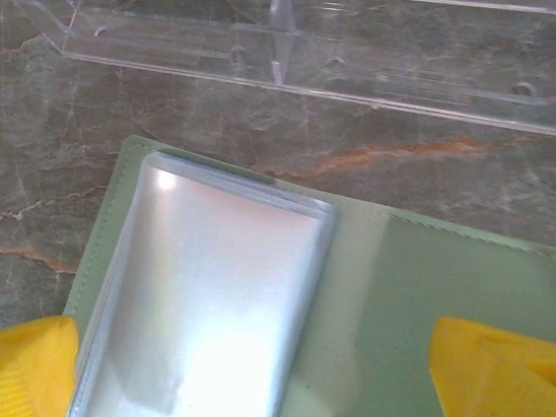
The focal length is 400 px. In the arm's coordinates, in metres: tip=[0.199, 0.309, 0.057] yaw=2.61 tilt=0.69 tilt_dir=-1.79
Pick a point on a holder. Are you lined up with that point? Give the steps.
Holder: at (412, 292)
Where the gripper would land, going straight down: (281, 318)
Offset right in the picture ≈ 0.041 m
Offset up in the picture ≈ 0.008 m
Picture right, in the arm's axes = (cos(yaw), sin(yaw)) = (cos(2.61), sin(2.61)) = (-0.862, 0.507)
Picture up, in the arm's axes = (-sin(yaw), cos(yaw)) = (-0.507, -0.862)
Move = offset right × picture right + offset up × picture up = 0.041 × (-0.862, 0.507) + 0.008 × (-0.507, -0.862) = (-0.039, 0.014) m
Target = tip + move = (0.199, 0.309) + (-0.039, 0.014) = (0.160, 0.323) m
Length of the move = √((-0.039)² + 0.014²) = 0.041 m
Lined up (within 0.02 m)? 0.041 ≥ 0.02, so no
